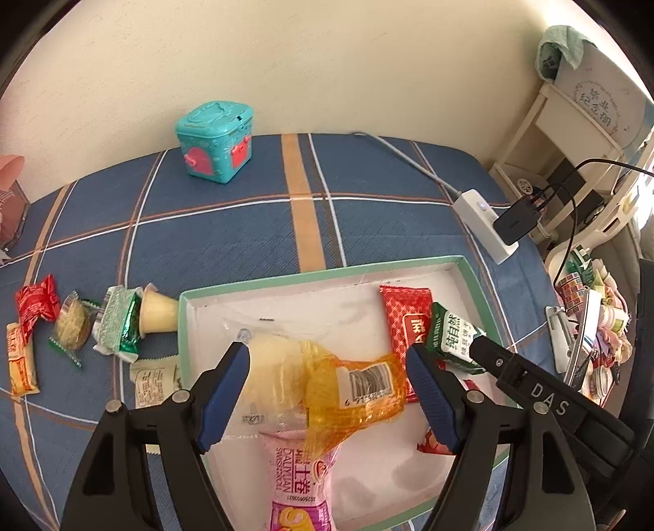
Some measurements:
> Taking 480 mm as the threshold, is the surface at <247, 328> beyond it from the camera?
No.
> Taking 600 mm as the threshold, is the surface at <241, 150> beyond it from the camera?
No.
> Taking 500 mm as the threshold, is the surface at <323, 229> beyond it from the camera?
No.
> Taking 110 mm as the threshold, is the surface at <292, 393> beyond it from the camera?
Yes.
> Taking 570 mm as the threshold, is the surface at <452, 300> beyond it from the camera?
No.
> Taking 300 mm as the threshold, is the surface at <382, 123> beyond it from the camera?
Yes.
